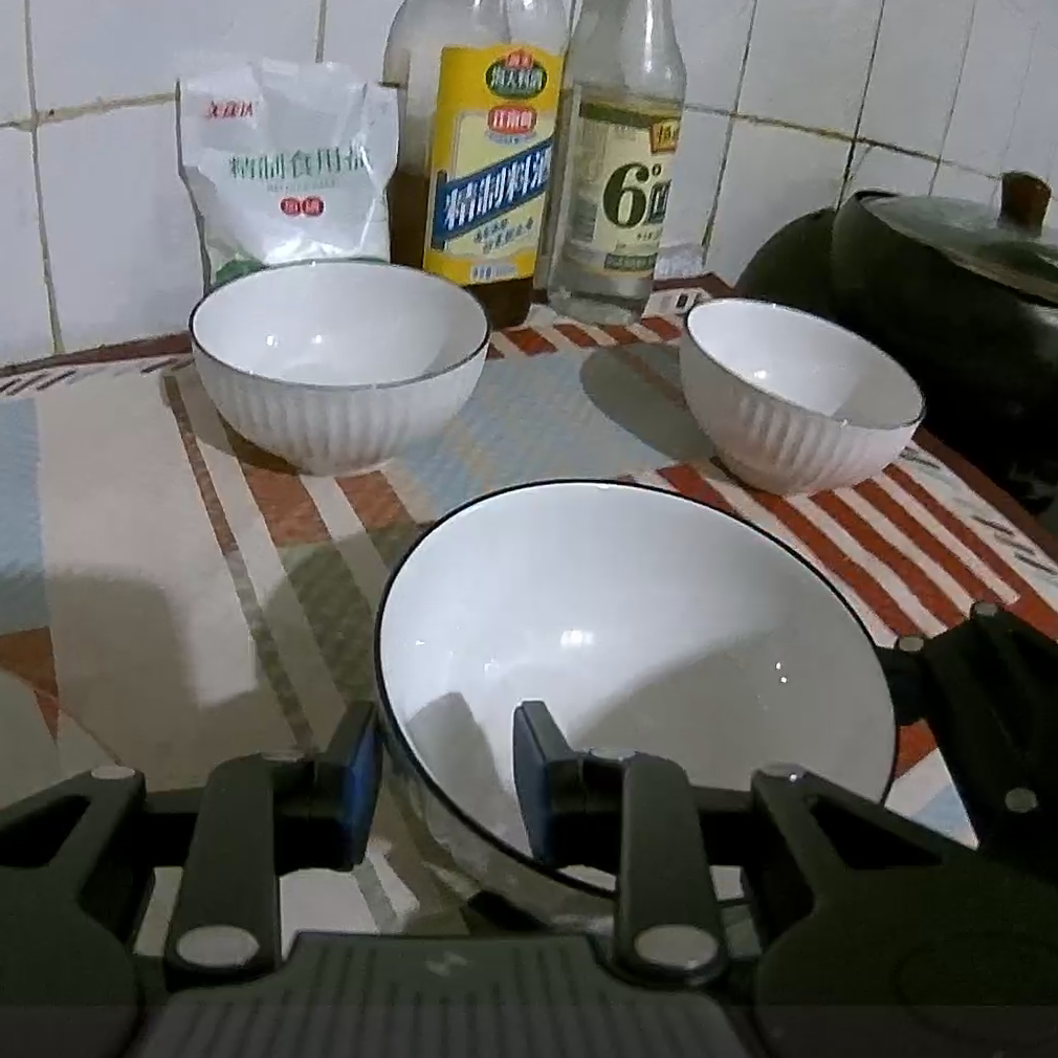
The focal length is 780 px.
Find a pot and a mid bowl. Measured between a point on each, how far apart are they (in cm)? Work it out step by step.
Pot: at (989, 300), depth ≈ 37.7 cm
Mid bowl: at (339, 364), depth ≈ 34.8 cm
Difference in the image plane ≈ 38.9 cm
Depth difference = 37.7 - 34.8 = 2.9 cm
Distance = √(difference in the image plane² + depth difference²) = √(38.9² + 2.9²) = 39.0 cm
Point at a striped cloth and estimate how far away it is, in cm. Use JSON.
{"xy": [96, 520], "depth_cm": 28.3}
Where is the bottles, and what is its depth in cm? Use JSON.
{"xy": [497, 153], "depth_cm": 36.2}
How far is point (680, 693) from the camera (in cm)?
20.5
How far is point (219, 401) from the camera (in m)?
0.28
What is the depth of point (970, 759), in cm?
13.7
